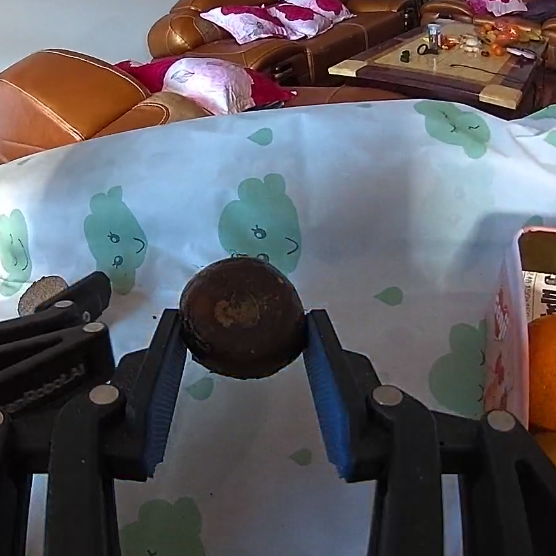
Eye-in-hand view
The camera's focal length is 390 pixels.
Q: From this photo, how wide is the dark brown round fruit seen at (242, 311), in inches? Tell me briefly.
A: The dark brown round fruit seen at (242, 311): about 1.4 inches.
